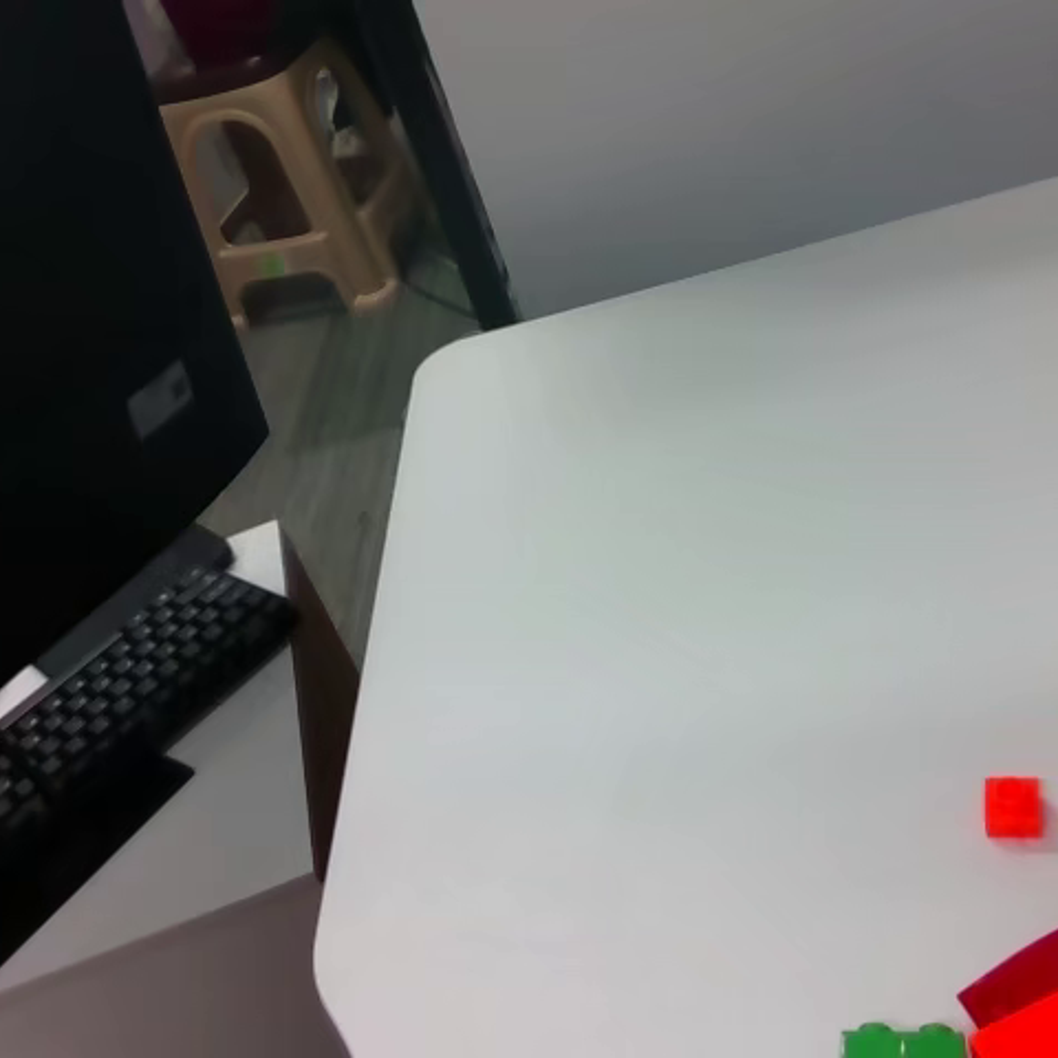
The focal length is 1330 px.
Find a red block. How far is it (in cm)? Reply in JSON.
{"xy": [1012, 810], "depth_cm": 39.2}
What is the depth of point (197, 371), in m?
0.86
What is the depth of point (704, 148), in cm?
78.2
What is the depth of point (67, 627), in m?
0.82
